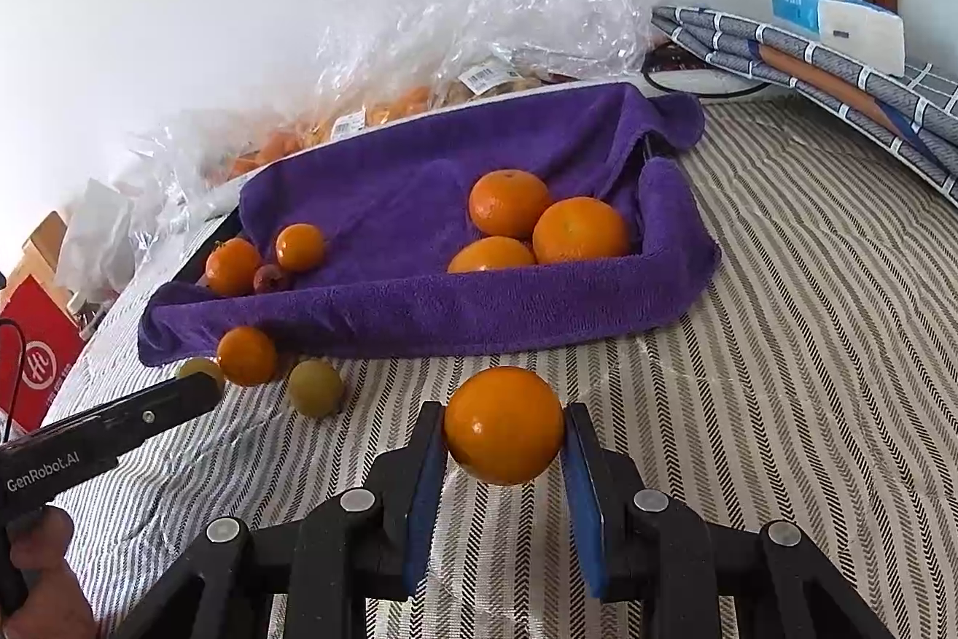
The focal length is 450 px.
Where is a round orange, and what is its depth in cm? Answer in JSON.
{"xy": [582, 227], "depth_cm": 17.4}
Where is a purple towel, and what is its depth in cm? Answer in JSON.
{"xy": [387, 194], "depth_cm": 32.1}
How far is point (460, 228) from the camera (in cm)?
25.4
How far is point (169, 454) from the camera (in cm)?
19.2
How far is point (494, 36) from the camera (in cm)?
37.1
